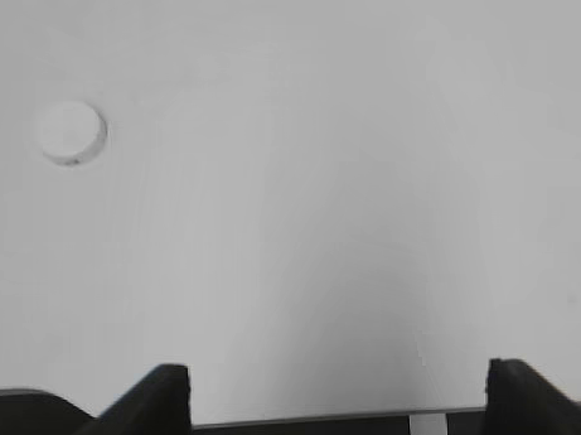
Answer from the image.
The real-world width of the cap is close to 3.9 cm.
